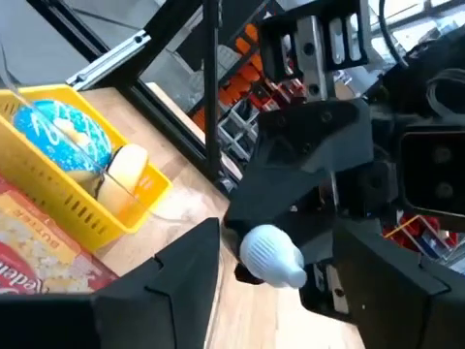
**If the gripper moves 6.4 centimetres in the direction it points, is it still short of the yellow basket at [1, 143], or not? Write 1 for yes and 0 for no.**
1

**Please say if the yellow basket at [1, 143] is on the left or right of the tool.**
From what I can see, left.

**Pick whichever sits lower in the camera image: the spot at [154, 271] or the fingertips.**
In the camera image, the spot at [154, 271] appears lower than the fingertips.

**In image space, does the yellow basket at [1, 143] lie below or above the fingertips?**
In the 2D image, the yellow basket at [1, 143] is above the fingertips.

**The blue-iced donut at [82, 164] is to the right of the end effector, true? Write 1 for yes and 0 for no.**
0

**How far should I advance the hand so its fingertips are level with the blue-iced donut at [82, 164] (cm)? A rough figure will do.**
14 centimetres.

